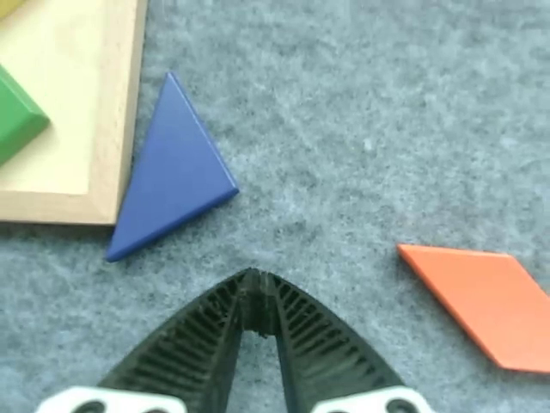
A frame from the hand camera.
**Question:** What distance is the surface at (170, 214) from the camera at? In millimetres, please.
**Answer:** Maybe 124 mm.

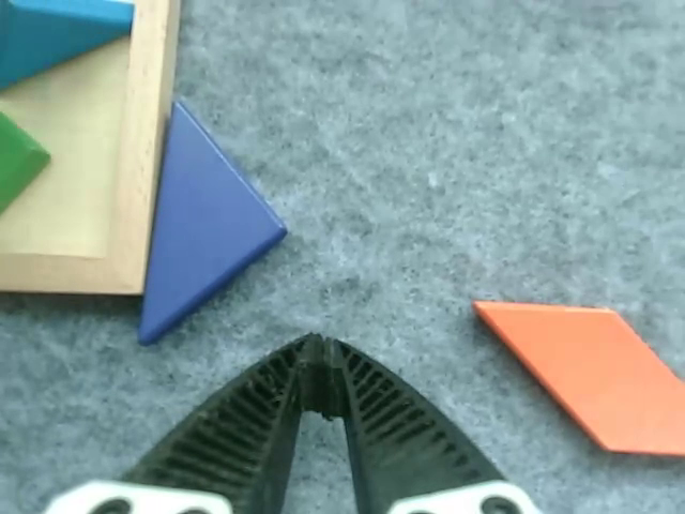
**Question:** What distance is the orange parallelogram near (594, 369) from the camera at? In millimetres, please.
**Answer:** Maybe 124 mm.

